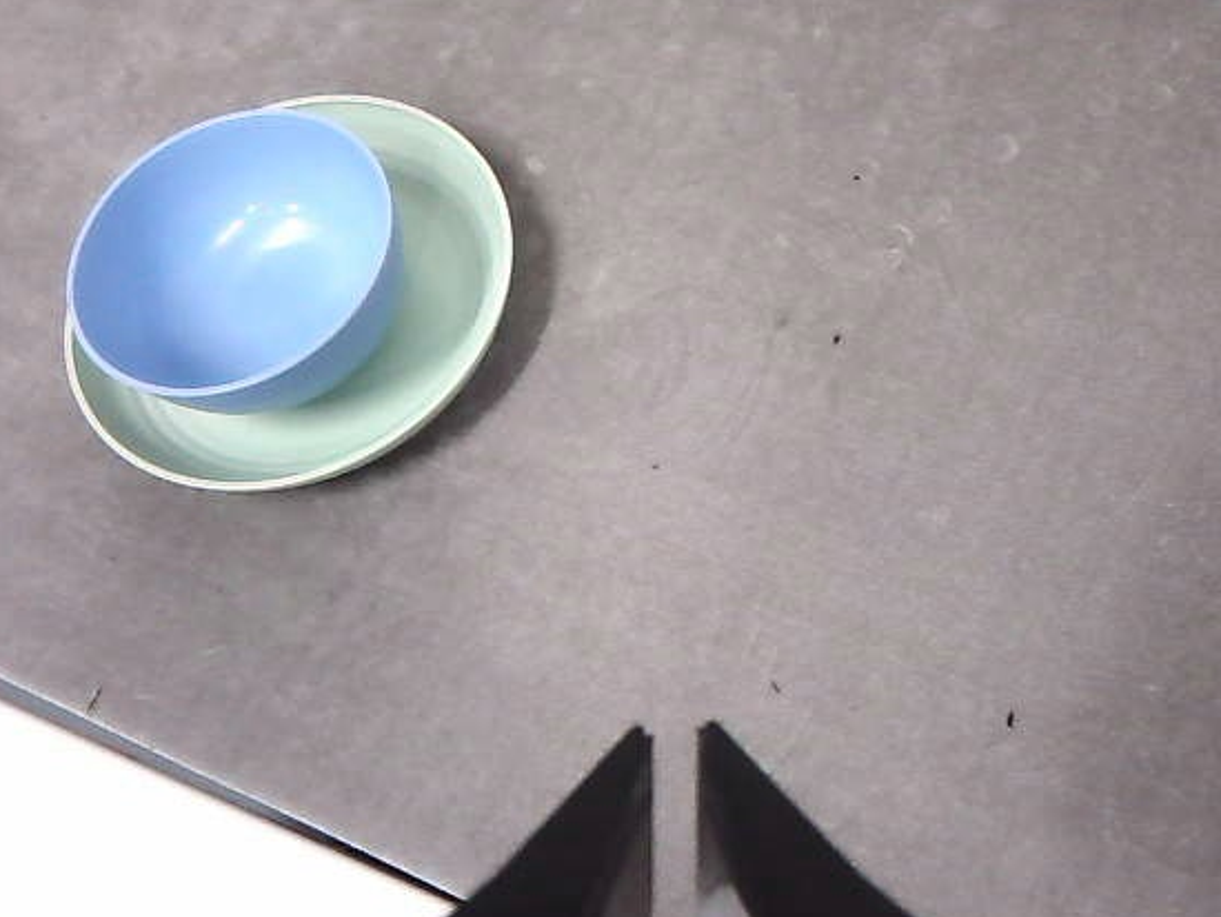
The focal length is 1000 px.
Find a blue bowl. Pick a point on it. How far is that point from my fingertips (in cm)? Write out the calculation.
Where the fingertips would meet: at (678, 758), depth ≈ 12.3 cm
Blue bowl: at (236, 265), depth ≈ 45.0 cm
Forward = object depth - fingertip depth = 45.0 - 12.3 = 32.7 cm
Right of the fingertips ≈ -19.5 cm
Down from the fingertips ≈ -14.3 cm
Total distance = √(forward² + right² + down²) = √(32.7² + (-19.5)² + (-14.3)²) = 40.7 cm
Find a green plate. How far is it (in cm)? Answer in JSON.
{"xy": [453, 209], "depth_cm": 45.1}
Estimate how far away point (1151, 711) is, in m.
0.346
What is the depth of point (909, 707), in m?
0.357
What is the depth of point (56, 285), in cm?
48.4
